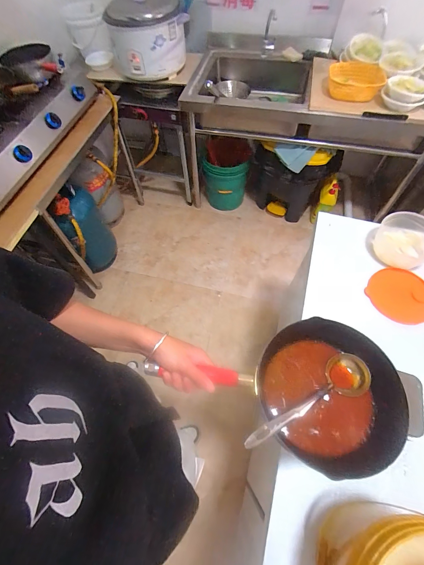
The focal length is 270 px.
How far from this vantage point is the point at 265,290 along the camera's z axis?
5.253 ft

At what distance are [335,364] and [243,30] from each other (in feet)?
5.841

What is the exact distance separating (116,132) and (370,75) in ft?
3.917

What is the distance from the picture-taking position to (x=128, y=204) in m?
1.921

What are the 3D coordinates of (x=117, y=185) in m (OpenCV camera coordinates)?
(-0.673, -0.693, 1.859)

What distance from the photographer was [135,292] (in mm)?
1624

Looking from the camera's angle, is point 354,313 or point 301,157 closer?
point 354,313

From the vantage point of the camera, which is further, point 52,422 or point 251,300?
point 251,300

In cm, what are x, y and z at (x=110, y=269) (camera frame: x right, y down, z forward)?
(-64.1, -8.1, 166.2)

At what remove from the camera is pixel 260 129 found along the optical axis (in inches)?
50.65

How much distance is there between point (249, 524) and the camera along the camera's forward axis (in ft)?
3.482

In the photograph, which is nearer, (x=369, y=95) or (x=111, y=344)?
(x=111, y=344)

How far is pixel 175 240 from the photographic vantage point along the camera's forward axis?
1.788 m

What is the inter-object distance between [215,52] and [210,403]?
183.3 centimetres

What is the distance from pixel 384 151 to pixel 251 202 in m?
0.790

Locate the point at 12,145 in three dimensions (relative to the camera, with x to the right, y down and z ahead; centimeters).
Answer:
(-73.2, -50.2, 94.0)

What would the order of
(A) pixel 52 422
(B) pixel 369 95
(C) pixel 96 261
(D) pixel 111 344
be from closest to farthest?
(A) pixel 52 422
(D) pixel 111 344
(B) pixel 369 95
(C) pixel 96 261

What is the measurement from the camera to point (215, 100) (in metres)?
1.223

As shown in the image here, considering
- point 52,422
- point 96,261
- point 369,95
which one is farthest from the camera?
point 96,261

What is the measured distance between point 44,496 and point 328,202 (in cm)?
171.3

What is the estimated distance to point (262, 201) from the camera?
1.782 m

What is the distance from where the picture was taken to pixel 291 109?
1.163 metres

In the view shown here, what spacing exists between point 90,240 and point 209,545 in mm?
1448
